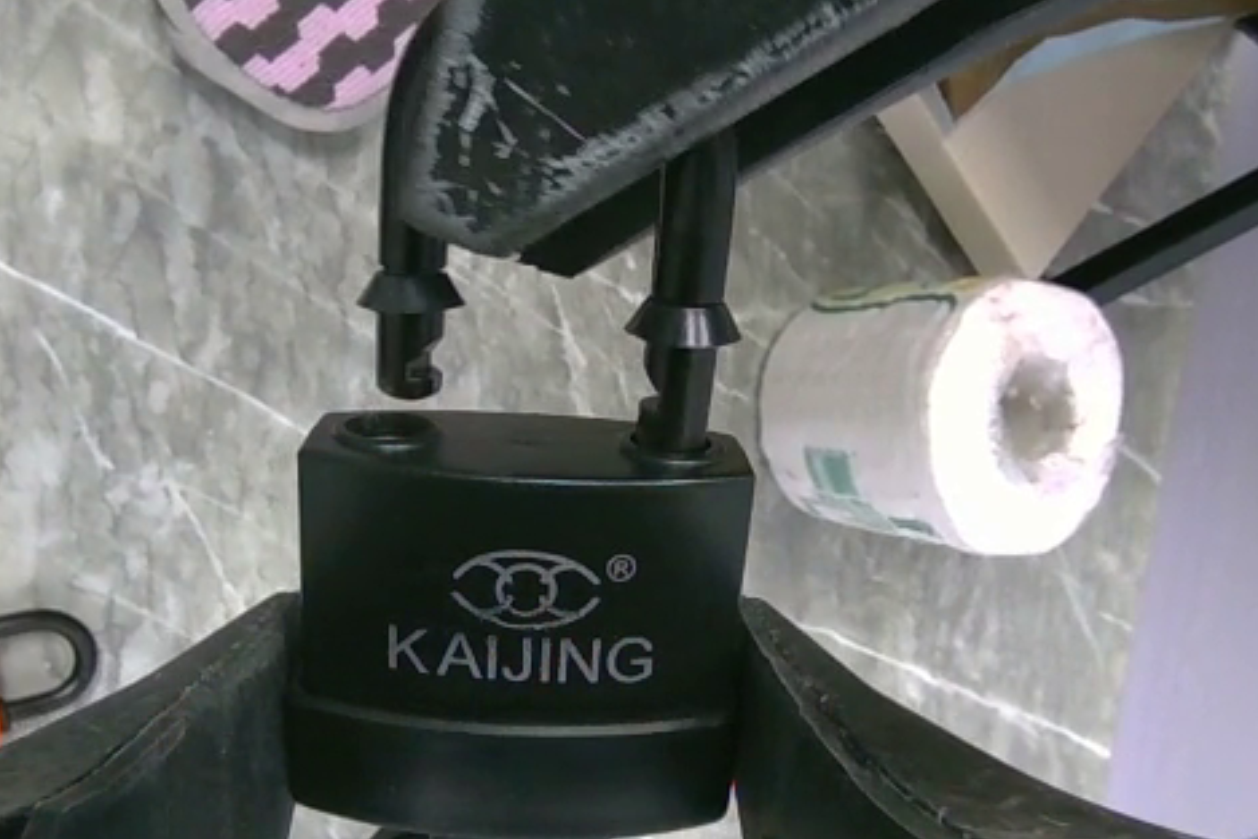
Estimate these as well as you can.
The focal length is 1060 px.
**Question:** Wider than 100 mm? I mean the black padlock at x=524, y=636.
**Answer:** No

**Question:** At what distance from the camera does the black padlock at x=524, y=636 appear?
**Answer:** 0.121 m

